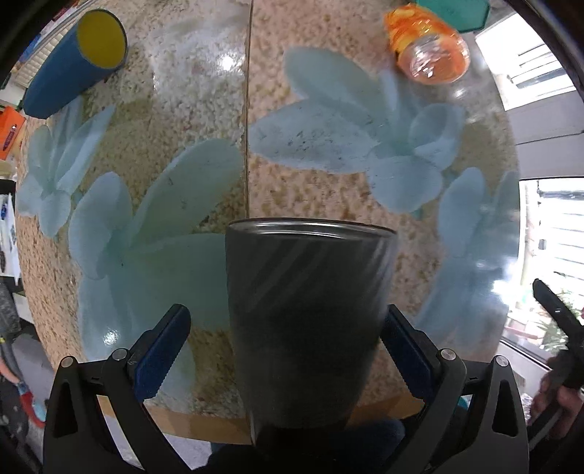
What distance is the surface at (173, 253) from the camera at? Reply in plain English.
5.5 in or so.
The surface at (149, 408) is it farther from camera than the dark cup at (310, 314)? (yes/no)
Yes
Where along the depth axis is the surface at (217, 228), counting from the camera? Reply in plain English.
The surface at (217, 228) sits about 5.5 in away.
Am I right that the surface at (147, 143) is closer to the camera than the surface at (442, 176), or not? (yes/no)
Yes
Estimate depth: the surface at (272, 150). Reply in plain English.
Its depth is about 5.4 in.
What is the depth value of the surface at (140, 139)? Reply in plain English.
I'd say 5.0 in.
